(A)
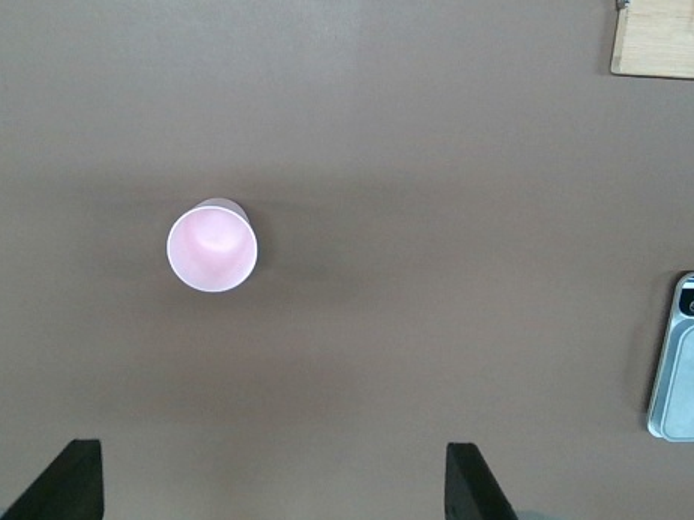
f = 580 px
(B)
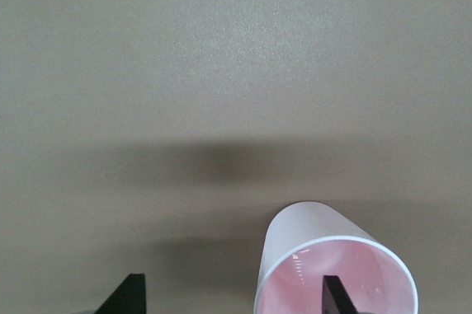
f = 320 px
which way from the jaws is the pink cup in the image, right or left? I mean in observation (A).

Left

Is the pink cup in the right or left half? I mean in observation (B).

Right

